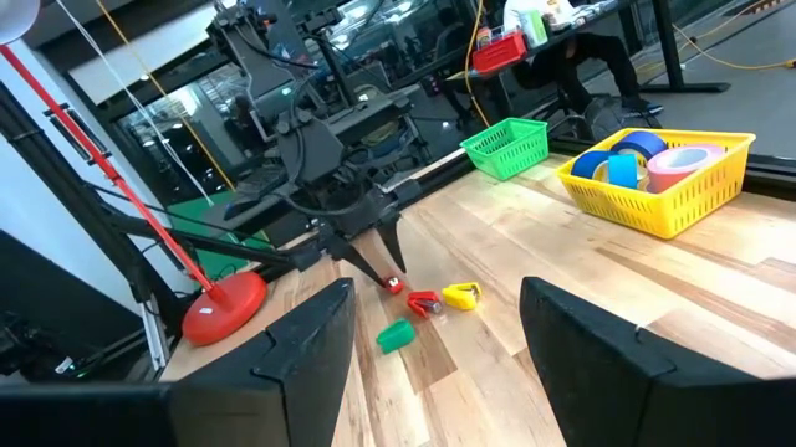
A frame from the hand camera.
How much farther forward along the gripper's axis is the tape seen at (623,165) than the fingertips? About 0.303m, forward only.
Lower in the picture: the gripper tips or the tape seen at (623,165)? The gripper tips are lower in the picture.
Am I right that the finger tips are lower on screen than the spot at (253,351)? No.
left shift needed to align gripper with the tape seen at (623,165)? no
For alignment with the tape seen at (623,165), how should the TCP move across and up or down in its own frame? It's 0.208m to the right and 0.031m down.
